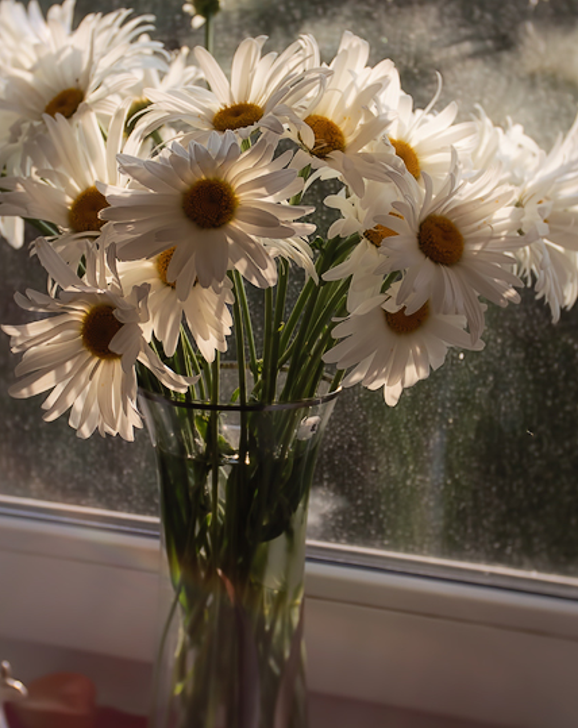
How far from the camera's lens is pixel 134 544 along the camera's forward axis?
867 mm

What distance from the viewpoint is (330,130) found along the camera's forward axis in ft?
1.92

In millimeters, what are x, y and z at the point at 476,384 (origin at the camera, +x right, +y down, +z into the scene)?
(123, 13, 798)

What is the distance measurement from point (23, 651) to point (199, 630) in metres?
0.29

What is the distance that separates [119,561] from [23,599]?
90 mm

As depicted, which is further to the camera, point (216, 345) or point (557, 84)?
point (557, 84)

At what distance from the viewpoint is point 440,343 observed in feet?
1.92

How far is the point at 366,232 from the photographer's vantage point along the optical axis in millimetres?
580

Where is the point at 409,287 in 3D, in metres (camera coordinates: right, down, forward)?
(0.06, -0.04, 0.55)

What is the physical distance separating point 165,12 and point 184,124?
169 millimetres

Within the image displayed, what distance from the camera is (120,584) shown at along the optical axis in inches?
34.4

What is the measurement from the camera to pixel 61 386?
611mm

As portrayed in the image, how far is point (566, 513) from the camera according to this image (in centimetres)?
80

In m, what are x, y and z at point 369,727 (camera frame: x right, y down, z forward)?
(0.05, 0.25, 0.82)

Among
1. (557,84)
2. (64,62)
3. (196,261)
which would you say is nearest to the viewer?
(196,261)

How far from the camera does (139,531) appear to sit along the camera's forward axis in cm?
88

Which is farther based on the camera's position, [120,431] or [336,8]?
[336,8]

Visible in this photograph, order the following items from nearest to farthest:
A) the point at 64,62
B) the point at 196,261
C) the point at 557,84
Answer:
the point at 196,261
the point at 64,62
the point at 557,84

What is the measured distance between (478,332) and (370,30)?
0.31 m

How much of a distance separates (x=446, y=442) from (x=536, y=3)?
291 millimetres

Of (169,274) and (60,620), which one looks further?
(60,620)

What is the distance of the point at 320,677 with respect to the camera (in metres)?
0.83

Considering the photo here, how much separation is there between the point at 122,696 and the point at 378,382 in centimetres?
40
